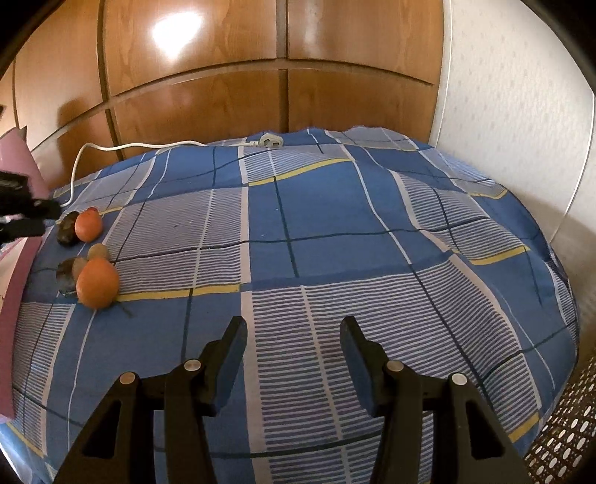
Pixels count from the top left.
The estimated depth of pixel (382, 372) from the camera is 7cm.
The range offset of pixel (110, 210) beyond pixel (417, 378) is 18cm.
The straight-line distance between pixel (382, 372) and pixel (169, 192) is 30cm.
